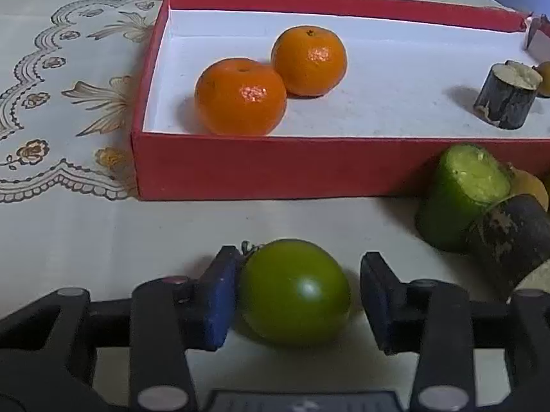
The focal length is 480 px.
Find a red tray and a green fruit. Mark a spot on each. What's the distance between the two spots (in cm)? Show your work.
Red tray: pixel (405, 90), depth: about 30.1 cm
Green fruit: pixel (293, 290), depth: about 12.5 cm
Offset across the image: about 10.1 cm
Depth offset = 30.1 - 12.5 = 17.6 cm
Distance = sqrt(offset across the image^2 + depth offset^2) = sqrt(10.1^2 + 17.6^2) = 20.3 cm
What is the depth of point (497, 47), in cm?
38.3
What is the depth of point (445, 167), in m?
0.185
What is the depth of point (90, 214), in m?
0.182
